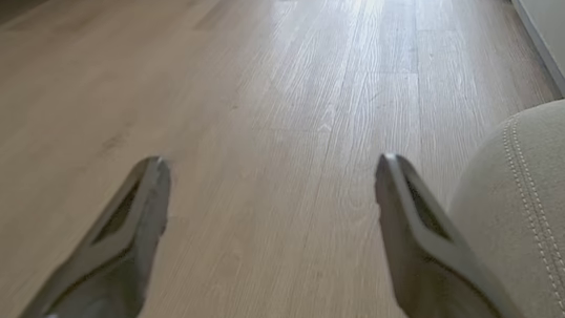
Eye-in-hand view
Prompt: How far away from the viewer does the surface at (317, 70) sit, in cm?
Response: 138.7 centimeters

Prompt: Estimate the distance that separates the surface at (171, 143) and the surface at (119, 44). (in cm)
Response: 71.1 centimeters

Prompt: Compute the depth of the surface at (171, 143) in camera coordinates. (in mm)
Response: 1134 millimeters

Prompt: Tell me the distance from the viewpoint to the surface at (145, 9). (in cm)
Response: 196.0 centimeters

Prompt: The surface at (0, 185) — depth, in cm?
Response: 105.6 centimeters

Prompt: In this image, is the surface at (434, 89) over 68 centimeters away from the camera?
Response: yes

